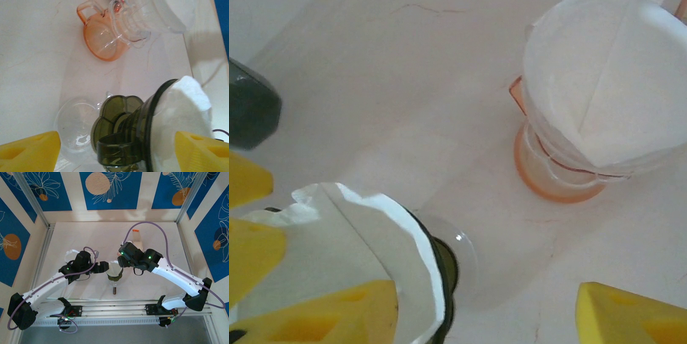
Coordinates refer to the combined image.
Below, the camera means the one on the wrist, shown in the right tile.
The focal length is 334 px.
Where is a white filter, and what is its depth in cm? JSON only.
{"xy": [619, 76], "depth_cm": 19.1}
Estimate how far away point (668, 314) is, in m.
0.072
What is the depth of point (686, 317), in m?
0.070
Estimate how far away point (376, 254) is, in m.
0.199
